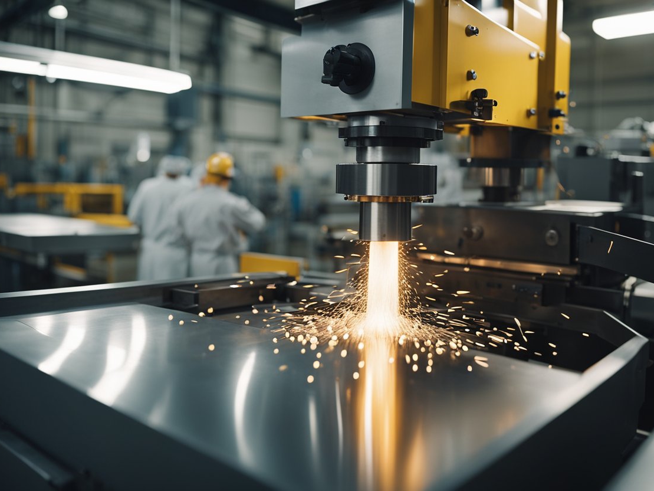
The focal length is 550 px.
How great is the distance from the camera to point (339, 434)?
0.55 meters

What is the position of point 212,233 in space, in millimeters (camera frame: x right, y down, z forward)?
(-819, -87, 3980)

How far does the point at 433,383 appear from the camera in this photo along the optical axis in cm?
70

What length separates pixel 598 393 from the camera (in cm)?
66

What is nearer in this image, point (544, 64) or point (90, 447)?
point (90, 447)

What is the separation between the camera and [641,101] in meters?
8.72

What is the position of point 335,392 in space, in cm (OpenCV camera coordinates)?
(1, 18, 66)

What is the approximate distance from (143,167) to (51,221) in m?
3.33

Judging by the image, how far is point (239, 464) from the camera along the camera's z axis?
0.49 meters

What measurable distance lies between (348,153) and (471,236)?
763 cm

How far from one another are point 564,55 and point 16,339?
1.31 m

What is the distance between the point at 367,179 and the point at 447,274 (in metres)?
0.49

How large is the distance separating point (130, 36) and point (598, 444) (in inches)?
383

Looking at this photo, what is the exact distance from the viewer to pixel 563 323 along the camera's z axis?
1.12 m

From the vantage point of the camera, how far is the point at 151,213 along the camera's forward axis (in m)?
4.69

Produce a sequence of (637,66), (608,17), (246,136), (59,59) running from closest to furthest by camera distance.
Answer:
(608,17)
(59,59)
(637,66)
(246,136)

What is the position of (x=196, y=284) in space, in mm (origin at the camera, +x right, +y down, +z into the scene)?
(-314, 93, 1341)

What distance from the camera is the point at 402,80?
2.61ft

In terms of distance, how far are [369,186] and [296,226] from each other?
7505 mm

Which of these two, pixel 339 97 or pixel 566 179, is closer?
pixel 339 97

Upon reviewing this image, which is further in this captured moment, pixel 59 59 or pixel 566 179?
pixel 59 59

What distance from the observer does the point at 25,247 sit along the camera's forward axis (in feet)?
11.2

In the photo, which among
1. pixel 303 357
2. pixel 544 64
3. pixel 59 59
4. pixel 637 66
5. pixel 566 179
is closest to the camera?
pixel 303 357
